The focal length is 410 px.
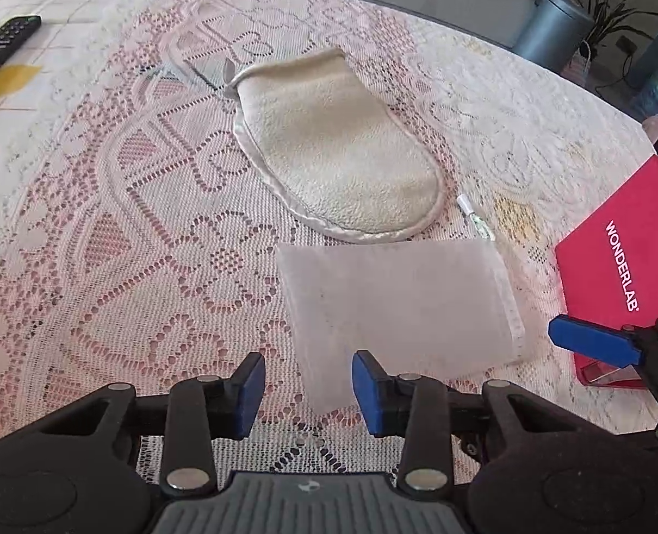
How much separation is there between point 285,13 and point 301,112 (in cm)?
19.0

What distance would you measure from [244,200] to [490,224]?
0.172 metres

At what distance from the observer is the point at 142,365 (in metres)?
0.167

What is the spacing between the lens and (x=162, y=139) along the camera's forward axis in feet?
0.759

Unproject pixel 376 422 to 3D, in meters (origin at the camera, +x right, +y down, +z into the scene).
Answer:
(0.013, 0.043, 0.105)

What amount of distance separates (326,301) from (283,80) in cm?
15.2

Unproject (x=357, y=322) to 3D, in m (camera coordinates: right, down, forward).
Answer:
(0.014, 0.029, 0.208)

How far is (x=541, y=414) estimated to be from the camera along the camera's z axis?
81 mm

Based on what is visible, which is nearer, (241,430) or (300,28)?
(241,430)

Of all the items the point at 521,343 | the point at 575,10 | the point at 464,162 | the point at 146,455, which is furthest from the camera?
the point at 575,10

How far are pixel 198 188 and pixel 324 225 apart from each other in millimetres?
76

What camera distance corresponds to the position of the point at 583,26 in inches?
46.17

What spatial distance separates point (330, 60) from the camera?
267 millimetres

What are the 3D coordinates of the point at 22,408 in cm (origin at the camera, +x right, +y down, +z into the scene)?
(-13.8, 6.5, 13.7)

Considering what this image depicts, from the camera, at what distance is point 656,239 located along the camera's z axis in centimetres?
18.5

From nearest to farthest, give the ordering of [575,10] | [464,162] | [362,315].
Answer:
[362,315] < [464,162] < [575,10]

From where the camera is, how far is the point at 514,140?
0.347m

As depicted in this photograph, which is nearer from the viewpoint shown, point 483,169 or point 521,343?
point 521,343

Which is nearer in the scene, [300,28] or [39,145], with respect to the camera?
[39,145]

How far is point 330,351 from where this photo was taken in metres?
0.195

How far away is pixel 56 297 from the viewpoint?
166mm

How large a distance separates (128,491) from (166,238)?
6.52 inches

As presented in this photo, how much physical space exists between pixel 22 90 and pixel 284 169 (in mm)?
220
